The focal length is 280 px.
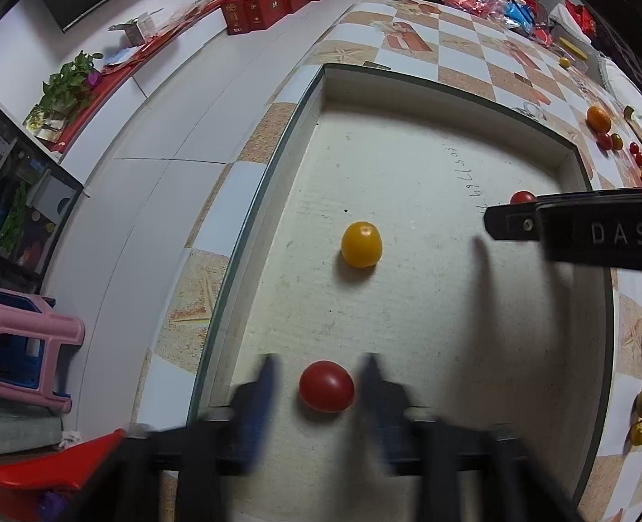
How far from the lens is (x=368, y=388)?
8.5 cm

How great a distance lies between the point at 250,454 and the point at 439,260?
12.6 cm

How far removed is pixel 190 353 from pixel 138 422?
0.060 metres

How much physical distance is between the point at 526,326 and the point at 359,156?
0.144m

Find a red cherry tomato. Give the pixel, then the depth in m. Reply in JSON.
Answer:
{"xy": [327, 386], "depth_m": 0.104}

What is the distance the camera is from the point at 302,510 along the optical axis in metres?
0.098

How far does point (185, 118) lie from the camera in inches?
40.80

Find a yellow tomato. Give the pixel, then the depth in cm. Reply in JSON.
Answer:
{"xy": [361, 245], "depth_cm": 12.6}

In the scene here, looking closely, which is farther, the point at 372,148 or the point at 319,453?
the point at 372,148

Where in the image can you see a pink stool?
(23, 347)

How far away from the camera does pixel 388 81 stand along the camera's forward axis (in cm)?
16.5

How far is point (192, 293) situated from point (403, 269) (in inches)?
4.52

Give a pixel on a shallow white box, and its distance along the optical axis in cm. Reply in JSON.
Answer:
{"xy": [408, 170], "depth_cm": 16.3}

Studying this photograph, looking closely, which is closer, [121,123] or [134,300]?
[134,300]

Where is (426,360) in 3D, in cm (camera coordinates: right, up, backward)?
(5.1, -4.7, -12.2)

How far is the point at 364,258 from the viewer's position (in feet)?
0.422

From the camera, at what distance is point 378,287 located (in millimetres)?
137

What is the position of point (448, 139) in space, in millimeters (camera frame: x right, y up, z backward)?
(90, 89, -173)

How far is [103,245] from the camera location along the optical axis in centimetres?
84.3

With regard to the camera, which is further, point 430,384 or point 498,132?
point 498,132

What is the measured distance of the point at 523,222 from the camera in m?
0.105
